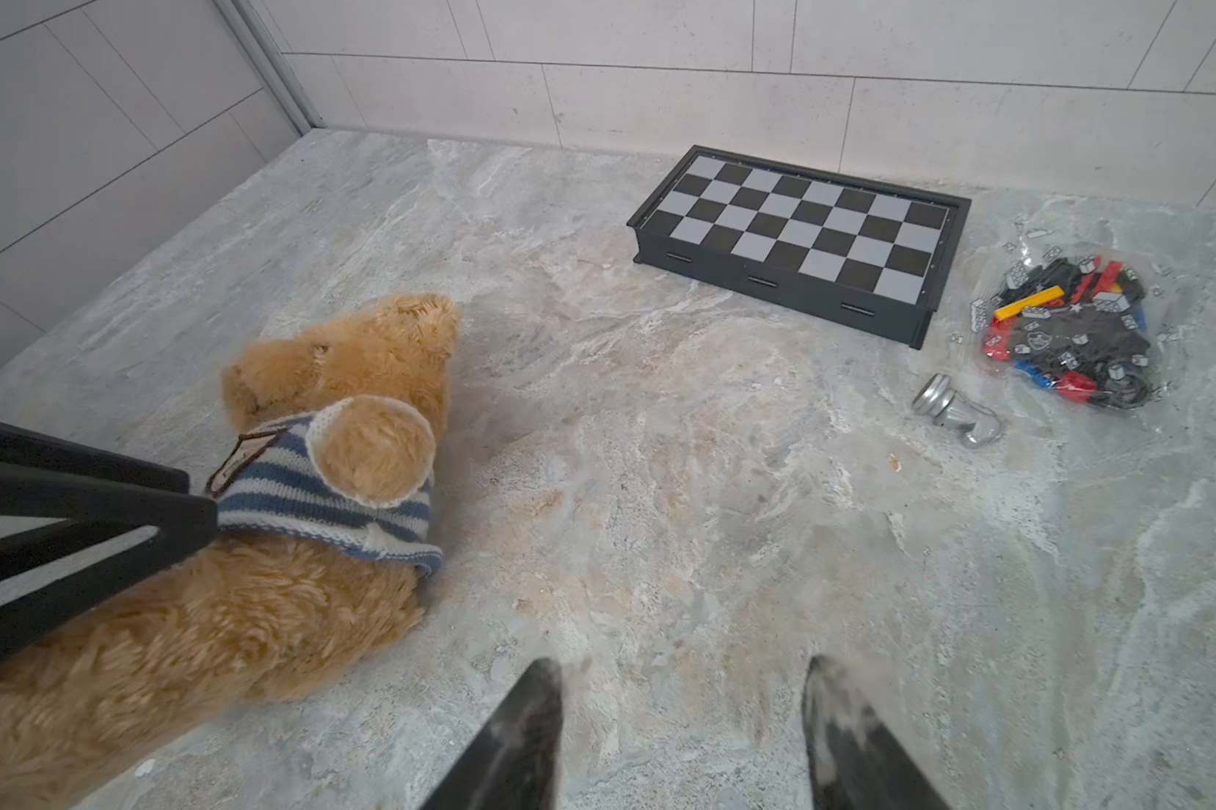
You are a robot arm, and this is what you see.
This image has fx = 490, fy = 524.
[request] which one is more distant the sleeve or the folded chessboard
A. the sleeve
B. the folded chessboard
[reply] B.
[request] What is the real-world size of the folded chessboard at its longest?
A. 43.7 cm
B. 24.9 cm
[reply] B.
